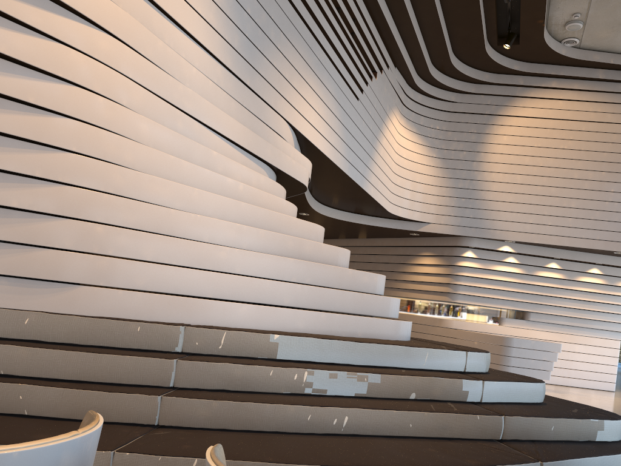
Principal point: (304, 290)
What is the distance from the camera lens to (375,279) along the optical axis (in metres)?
4.43

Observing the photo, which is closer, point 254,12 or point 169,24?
point 169,24

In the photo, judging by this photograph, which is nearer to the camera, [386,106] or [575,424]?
[575,424]

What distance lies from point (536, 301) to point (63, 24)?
1016 cm

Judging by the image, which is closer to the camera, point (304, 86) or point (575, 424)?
point (575, 424)

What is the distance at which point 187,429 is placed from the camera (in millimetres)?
2896

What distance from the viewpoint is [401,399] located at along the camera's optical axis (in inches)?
143

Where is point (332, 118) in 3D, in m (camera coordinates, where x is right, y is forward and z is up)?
(0.33, 6.44, 2.07)

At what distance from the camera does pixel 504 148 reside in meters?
10.1

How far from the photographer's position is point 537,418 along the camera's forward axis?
144 inches

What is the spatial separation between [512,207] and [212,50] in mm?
7597

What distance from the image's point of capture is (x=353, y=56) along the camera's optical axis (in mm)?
6939

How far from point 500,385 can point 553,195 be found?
7202mm

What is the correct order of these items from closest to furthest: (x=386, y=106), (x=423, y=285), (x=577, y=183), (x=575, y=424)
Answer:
(x=575, y=424) → (x=386, y=106) → (x=577, y=183) → (x=423, y=285)

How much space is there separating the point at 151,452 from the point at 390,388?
169 cm

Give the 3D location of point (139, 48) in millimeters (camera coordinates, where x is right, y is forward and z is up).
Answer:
(-1008, 3266, 1481)

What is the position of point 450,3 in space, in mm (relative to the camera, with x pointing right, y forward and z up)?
(2168, 7941, 4269)

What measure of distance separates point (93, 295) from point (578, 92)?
9953 millimetres

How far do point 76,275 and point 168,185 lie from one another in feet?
2.68

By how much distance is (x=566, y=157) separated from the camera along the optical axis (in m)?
9.92

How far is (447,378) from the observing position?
3.75 m

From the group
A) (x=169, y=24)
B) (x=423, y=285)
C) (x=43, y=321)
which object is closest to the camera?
(x=43, y=321)

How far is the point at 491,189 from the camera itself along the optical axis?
10096 mm
